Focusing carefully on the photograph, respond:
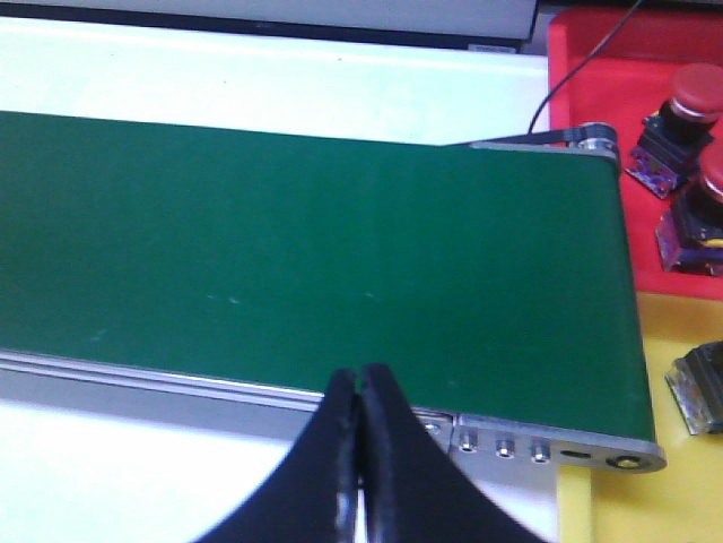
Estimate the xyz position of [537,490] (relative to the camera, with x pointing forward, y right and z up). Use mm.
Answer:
(271, 87, -112)

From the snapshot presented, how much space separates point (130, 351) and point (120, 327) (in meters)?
0.014

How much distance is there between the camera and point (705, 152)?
0.946 ft

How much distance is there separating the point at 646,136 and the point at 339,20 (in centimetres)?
26.7

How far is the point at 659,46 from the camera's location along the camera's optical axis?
435mm

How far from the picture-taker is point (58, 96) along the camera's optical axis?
46.2cm

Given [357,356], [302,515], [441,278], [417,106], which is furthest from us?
[417,106]

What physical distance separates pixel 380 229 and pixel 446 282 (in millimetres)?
44

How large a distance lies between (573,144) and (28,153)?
0.305 meters

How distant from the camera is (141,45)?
496mm

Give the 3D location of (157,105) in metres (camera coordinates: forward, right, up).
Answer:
(0.448, -0.160, 0.122)

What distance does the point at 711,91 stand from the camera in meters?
0.315

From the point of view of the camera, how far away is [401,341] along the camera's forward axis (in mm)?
242

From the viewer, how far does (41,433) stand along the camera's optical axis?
11.77 inches

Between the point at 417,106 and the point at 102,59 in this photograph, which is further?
the point at 102,59

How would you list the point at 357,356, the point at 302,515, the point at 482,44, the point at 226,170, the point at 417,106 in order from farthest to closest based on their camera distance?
the point at 482,44
the point at 417,106
the point at 226,170
the point at 357,356
the point at 302,515

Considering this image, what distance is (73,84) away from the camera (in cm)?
46.9

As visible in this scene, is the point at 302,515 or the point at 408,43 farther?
the point at 408,43

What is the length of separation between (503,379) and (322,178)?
0.457ft

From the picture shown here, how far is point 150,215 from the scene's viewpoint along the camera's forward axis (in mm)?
289

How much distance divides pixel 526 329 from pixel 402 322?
5.4 cm

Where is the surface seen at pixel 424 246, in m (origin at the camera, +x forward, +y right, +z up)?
(0.270, 0.032, 0.006)

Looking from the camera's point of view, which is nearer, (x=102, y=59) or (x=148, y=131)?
(x=148, y=131)
